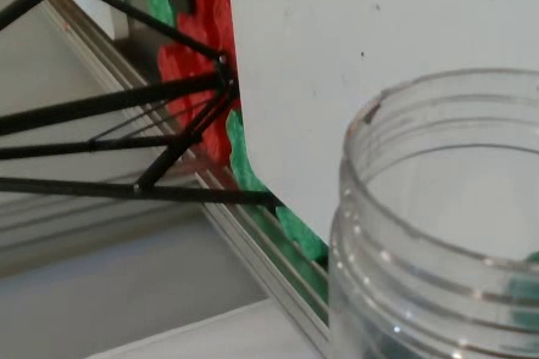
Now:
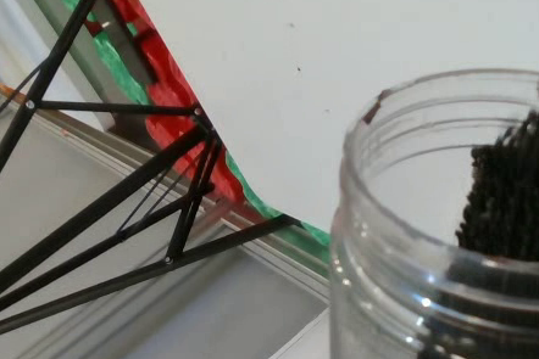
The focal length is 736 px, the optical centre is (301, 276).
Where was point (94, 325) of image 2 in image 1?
[26, 222]
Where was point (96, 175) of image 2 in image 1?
[80, 80]
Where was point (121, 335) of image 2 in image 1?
[49, 242]
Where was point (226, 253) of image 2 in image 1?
[189, 207]
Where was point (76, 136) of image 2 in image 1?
[76, 35]
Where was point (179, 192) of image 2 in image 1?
[163, 131]
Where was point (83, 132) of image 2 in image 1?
[86, 34]
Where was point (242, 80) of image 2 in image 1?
[293, 44]
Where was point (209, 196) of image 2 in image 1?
[193, 147]
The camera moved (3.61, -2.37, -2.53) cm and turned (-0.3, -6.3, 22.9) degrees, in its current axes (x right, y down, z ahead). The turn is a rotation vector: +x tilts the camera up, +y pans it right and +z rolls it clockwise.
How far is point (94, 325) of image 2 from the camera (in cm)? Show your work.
Match in image 1: (26, 222)
Lens distortion: small
With the camera's turn undone = (26, 222) rotated by (0.3, 6.3, -22.9) degrees = (113, 312)
Disparity in x = 113 − 94 = 19 px
Pixels from centre = 113 − 301 = -188 px
Depth = (focal length × move right − pixels from centre × move ahead) ÷ disparity = (736 × 3.61 − (-188) × (-2.53)) ÷ 19 = (2656.96 − 475.64) ÷ 19 = 2181.32 ÷ 19 = 114.8 cm
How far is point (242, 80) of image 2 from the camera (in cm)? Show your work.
Match in image 1: (293, 44)
Lens distortion: small
With the camera's turn undone = (293, 44) rotated by (0.3, 6.3, -22.9) degrees = (281, 46)
Disparity in x = 281 − 242 = 39 px
Pixels from centre = 281 − 301 = -20 px
Depth = (focal length × move right − pixels from centre × move ahead) ÷ disparity = (736 × 3.61 − (-20) × (-2.53)) ÷ 39 = (2656.96 − 50.6) ÷ 39 = 2606.36 ÷ 39 = 66.8 cm
